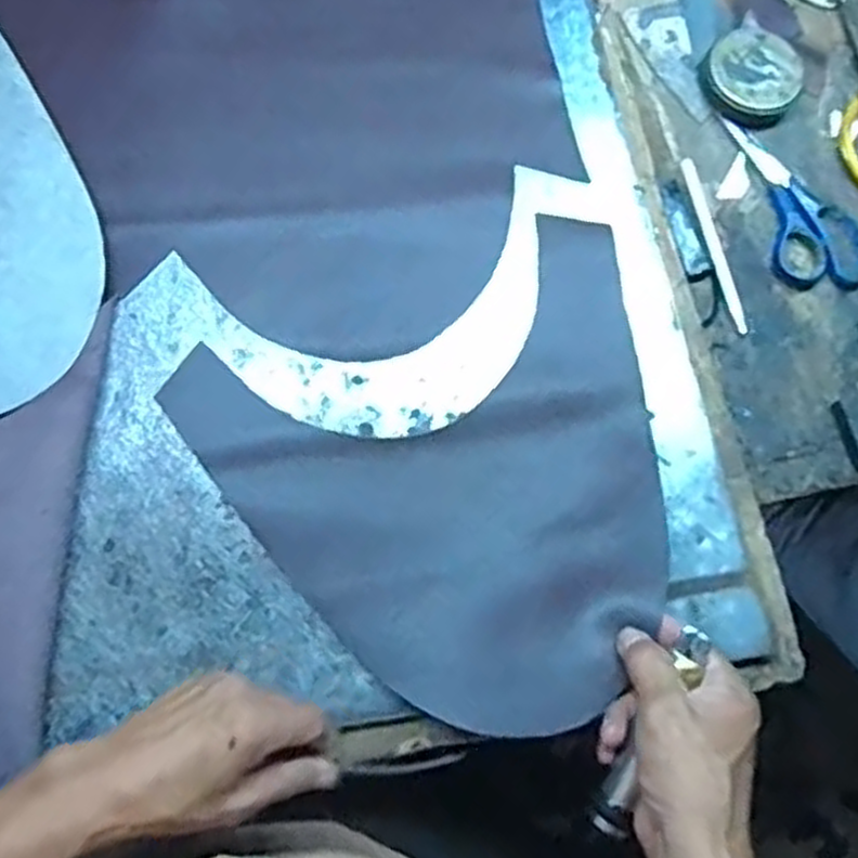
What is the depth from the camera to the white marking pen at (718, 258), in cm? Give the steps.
Edge pixels: (684, 158), (745, 334)
True size across the line of sight ≈ 14.4 cm
Size in pixels = √((745 - 684)² + (334 - 158)²) = 186 px
Focal length ≈ 840 px
Depth = focal length × true size / size in pixels = 840 × 14.4 / 186 = 65.0 cm
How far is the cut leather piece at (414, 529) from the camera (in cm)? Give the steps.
Edge pixels: (165, 388), (657, 621)
True size across the line of sight ≈ 35.6 cm
Size in pixels = √((657 - 165)² + (621 - 388)²) = 544 px
Depth = focal length × true size / size in pixels = 840 × 35.6 / 544 = 55.0 cm
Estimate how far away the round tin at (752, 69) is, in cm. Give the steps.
Edge pixels: (710, 48), (793, 104)
True size across the line of sight ≈ 8.0 cm
Size in pixels = √((793 - 710)² + (104 - 48)²) = 100 px
Depth = focal length × true size / size in pixels = 840 × 8.0 / 100 = 67.2 cm
